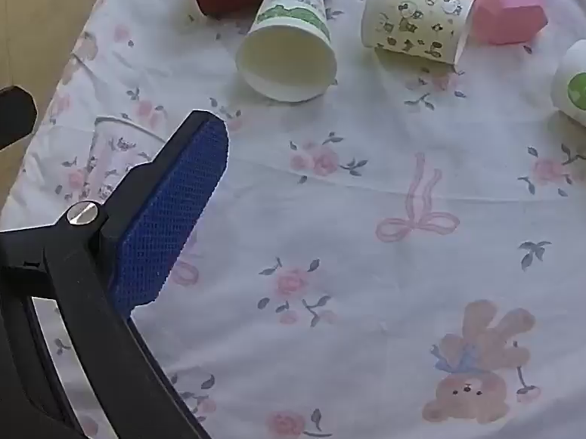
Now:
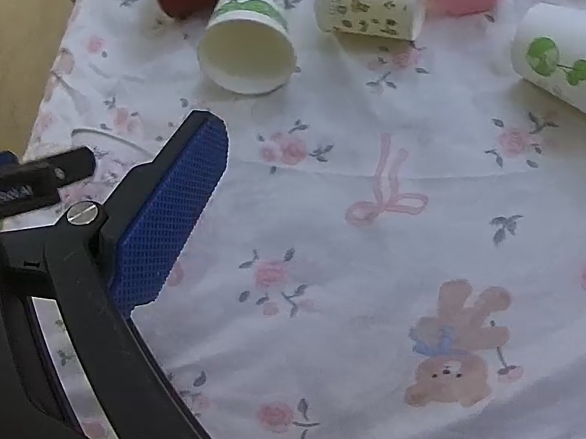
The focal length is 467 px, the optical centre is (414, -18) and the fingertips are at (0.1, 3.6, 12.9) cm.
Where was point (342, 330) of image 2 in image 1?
[363, 343]
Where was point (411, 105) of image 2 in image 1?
[446, 127]
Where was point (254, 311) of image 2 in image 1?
[271, 319]
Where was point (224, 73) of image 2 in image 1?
[261, 78]
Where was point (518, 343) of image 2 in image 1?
[537, 364]
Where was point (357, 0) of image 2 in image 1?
[405, 19]
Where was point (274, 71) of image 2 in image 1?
[313, 81]
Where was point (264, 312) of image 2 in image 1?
[282, 320]
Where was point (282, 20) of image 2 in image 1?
[326, 31]
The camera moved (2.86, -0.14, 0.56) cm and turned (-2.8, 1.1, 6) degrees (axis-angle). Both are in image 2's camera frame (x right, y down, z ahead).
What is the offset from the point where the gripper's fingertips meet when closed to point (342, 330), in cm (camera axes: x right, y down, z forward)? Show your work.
In image 1: (363, 343)
Lens distortion: too large to triangulate
Depth by eye ≈ 20.6 cm
Right of the camera ≈ -4.0 cm
Down from the camera ≈ 19.6 cm
From the fingertips = (right, down, depth) − fingertips = (-4.0, 19.6, 20.6) − (0.1, 3.6, 12.9) = (-4.1, 16.0, 7.7) cm
Between the fingers? no
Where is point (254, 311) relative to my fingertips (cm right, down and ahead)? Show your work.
In image 1: (271, 319)
Lens distortion: too large to triangulate
Depth by eye ≈ 21.7 cm
Right of the camera ≈ -9.7 cm
Down from the camera ≈ 19.8 cm
From the fingertips = (right, down, depth) − fingertips = (-9.7, 19.8, 21.7) − (0.1, 3.6, 12.9) = (-9.8, 16.2, 8.8) cm
Between the fingers? no
